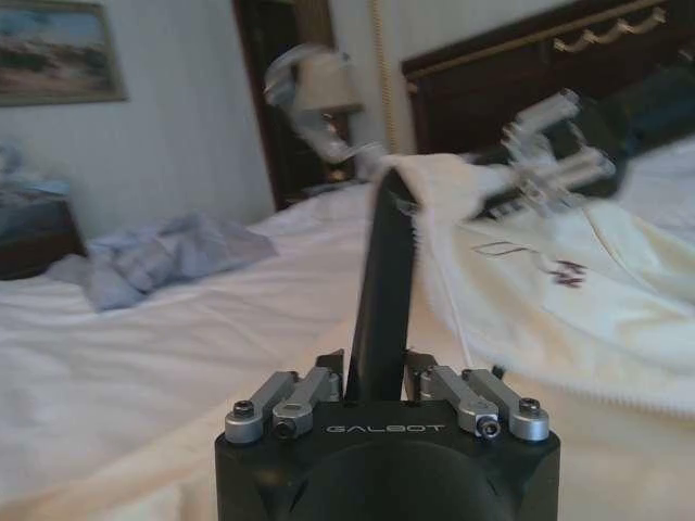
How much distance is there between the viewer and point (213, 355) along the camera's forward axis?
48.6 cm

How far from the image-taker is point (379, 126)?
8.376ft

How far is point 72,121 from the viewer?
2785mm

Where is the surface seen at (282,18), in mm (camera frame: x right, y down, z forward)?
(-528, -1971, 3378)

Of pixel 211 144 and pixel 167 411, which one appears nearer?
pixel 167 411

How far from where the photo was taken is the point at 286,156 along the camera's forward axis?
360.2 cm

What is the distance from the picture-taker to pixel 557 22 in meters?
1.638

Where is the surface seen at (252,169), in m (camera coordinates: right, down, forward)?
(-0.821, -0.821, 3.627)

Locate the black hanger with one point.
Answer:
(382, 282)

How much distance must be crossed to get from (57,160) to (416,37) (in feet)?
7.768

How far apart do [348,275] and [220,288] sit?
24.1 centimetres

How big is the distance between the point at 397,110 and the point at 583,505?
241.3cm

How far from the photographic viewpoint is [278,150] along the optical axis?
358.3 centimetres

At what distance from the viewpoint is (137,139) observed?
10.001 ft

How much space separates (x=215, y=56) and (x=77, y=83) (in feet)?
3.334

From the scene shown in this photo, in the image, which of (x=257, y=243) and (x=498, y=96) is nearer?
(x=257, y=243)

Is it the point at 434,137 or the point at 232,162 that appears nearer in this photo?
the point at 434,137

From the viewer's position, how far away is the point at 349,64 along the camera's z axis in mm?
2597
